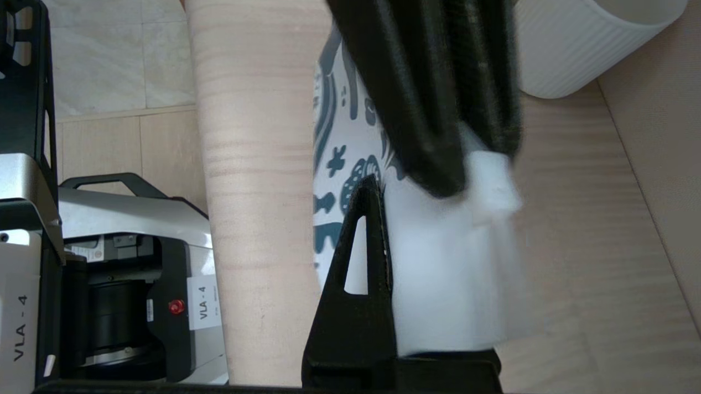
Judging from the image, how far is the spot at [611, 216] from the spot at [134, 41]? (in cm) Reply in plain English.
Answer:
I get 137.3 cm.
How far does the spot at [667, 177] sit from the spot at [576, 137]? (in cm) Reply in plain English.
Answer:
Roughly 7.6 cm.
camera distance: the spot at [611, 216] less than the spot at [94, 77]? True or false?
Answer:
true
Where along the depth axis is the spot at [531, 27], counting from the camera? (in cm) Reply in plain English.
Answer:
26.9 cm or so.
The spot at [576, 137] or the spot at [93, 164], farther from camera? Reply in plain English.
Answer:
The spot at [93, 164] is more distant.
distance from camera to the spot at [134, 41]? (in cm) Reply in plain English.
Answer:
Around 116.0 cm.
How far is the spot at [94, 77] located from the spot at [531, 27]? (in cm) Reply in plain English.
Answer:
129.0 cm
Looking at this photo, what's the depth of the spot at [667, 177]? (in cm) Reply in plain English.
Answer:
Approximately 29.1 cm.
